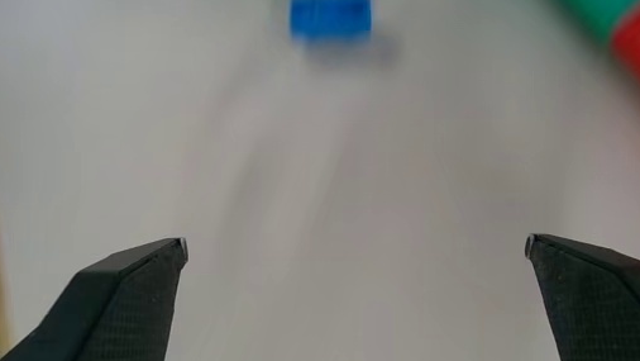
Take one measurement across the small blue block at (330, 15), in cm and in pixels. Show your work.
Real size ~ 3.1 cm
Endpoints: (290, 15), (371, 15)
Size in pixels = 371 - 290 = 81 px
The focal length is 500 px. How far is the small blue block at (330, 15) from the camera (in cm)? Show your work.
Depth = focal length * real size / size in pixels = 500 * 3.1 / 81 = 19.1 cm
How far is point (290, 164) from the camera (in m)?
0.18
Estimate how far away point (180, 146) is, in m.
0.19
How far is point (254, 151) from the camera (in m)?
0.19
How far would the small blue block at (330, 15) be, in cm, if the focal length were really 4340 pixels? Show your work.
Depth = focal length * real size / size in pixels = 4340 * 3.1 / 81 = 166.1 cm
